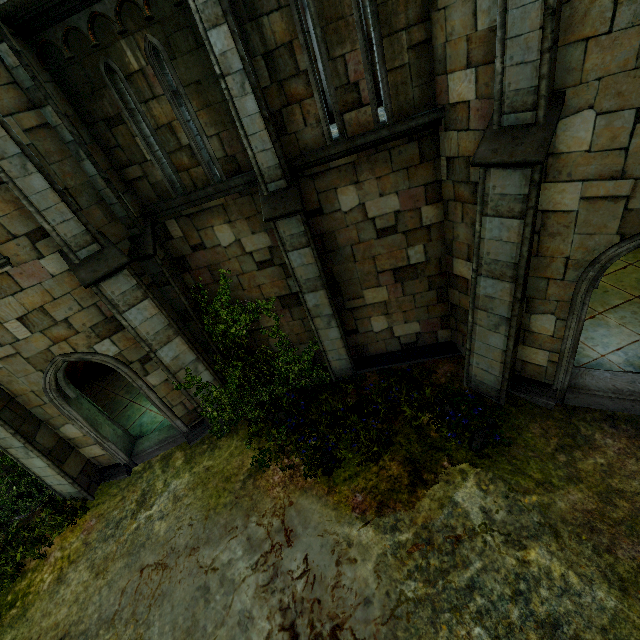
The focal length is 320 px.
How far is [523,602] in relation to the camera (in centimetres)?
502

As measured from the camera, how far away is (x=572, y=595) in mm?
4973

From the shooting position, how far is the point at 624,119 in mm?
4230

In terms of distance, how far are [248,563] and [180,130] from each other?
29.3 ft

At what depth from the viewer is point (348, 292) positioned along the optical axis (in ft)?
27.6

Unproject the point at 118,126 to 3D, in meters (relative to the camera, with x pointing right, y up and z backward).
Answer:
(-4.08, 3.91, -6.47)

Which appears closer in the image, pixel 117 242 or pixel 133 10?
pixel 133 10

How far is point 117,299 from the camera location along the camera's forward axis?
23.3 ft

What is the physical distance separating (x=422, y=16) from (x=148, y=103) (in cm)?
516

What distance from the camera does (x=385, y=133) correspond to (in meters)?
6.19

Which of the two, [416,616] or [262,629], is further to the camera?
[262,629]

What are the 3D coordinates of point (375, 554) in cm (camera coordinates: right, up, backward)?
(104, -441, -602)

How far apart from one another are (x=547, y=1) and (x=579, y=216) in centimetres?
291

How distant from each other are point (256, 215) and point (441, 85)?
4.40 meters

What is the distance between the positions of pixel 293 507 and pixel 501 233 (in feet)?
22.9

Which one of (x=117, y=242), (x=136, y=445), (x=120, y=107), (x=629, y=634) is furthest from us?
(x=136, y=445)

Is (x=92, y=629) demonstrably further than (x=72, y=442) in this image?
No

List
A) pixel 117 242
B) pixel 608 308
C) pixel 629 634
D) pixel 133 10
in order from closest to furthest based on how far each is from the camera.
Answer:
pixel 629 634 → pixel 133 10 → pixel 117 242 → pixel 608 308

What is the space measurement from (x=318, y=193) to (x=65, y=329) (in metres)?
6.46

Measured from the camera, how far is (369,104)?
607cm

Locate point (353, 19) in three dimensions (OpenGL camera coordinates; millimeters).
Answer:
(559, 5011, -5336)

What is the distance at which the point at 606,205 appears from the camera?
485cm

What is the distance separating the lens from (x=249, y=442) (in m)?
8.73
